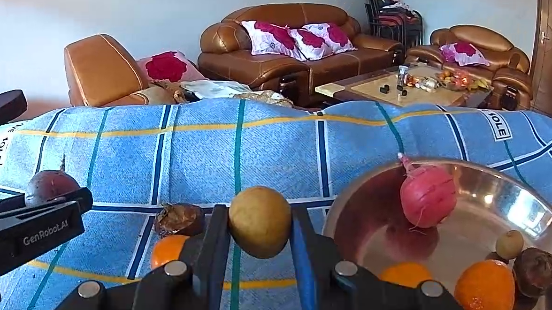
Check whether the width of the yellow-green fruit near (260,213) is under 10 mm. Return a boolean.

false

How do the orange near (166,251) and the dark wrinkled fruit near (179,219) compare, which is closer to the camera?

orange

If I'm looking through this camera, how far away is the yellow-green fruit near (260,213)? Use mm.

106

Estimate the true distance between the yellow-green fruit near (260,213) and the orange near (166,251). Use mm.

101

